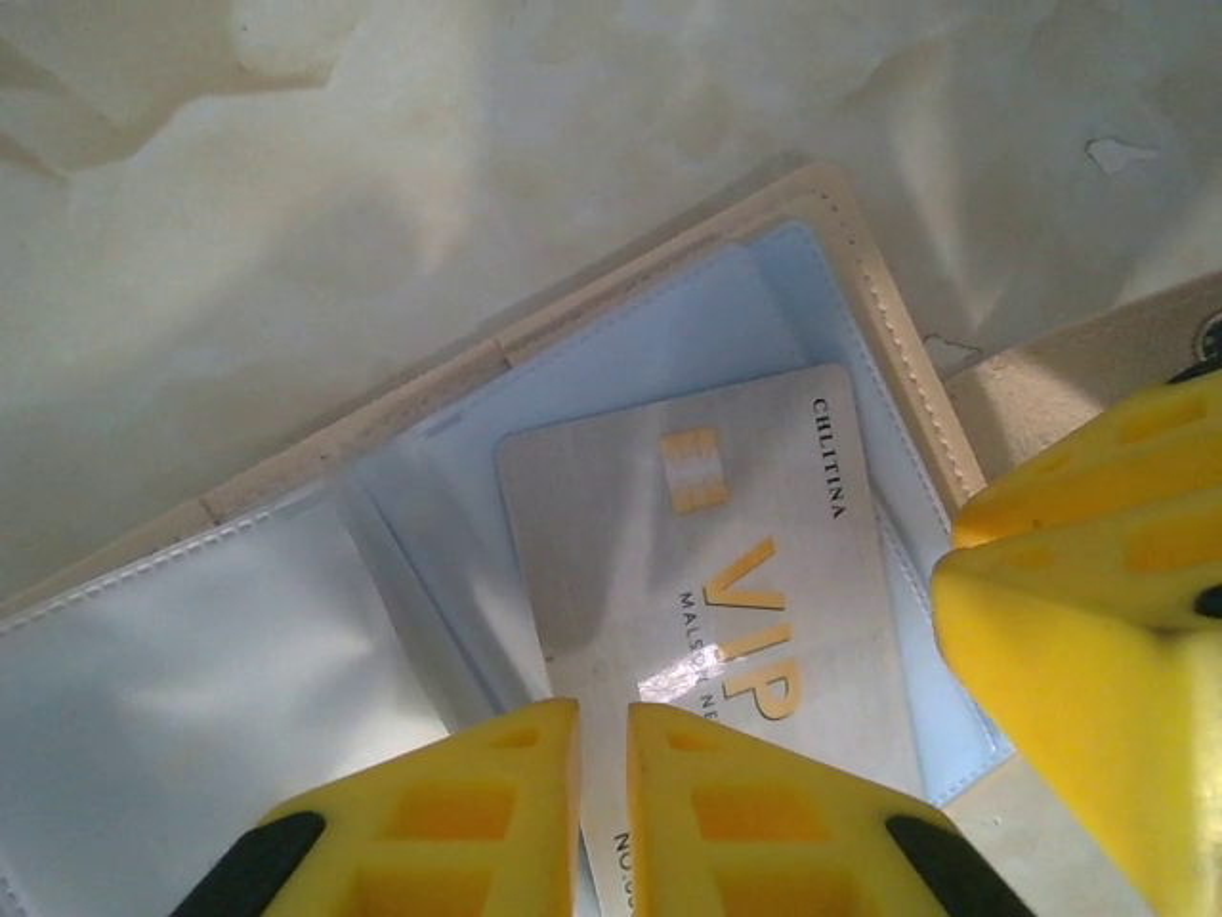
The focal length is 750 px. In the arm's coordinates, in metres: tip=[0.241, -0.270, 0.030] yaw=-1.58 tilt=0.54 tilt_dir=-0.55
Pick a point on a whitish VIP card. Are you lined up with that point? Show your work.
Whitish VIP card: pixel (697, 535)
Where the gripper would land: (580, 711)
Error right in the image ≈ 0.016 m
Error up in the image ≈ 0.024 m
Image right, in the arm's axes = (cos(yaw), sin(yaw)) = (cos(-1.58), sin(-1.58)) = (-0.009, -1.000)
Image up, in the arm's axes = (-sin(yaw), cos(yaw)) = (1.000, -0.009)
Move = error right * image right + error up * image up = 0.016 * (-0.009, -1.000) + 0.024 * (1.000, -0.009) = (0.024, -0.016) m
New position = tip + move = (0.241, -0.270) + (0.024, -0.016) = (0.265, -0.286) m
Length of the move = sqrt(0.024^2 + (-0.016)^2) = 0.029 m
Lined up (within 0.02 m)? 0.029 >= 0.02, so no
